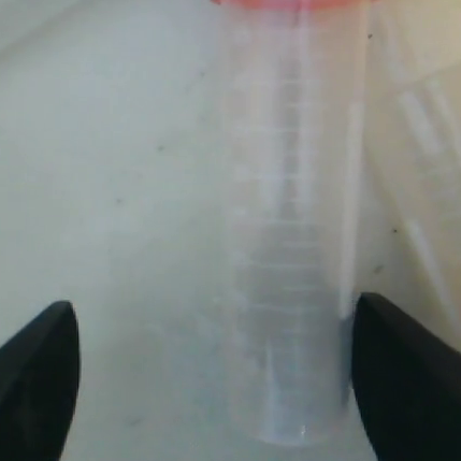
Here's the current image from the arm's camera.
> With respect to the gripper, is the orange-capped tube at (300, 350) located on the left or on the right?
right
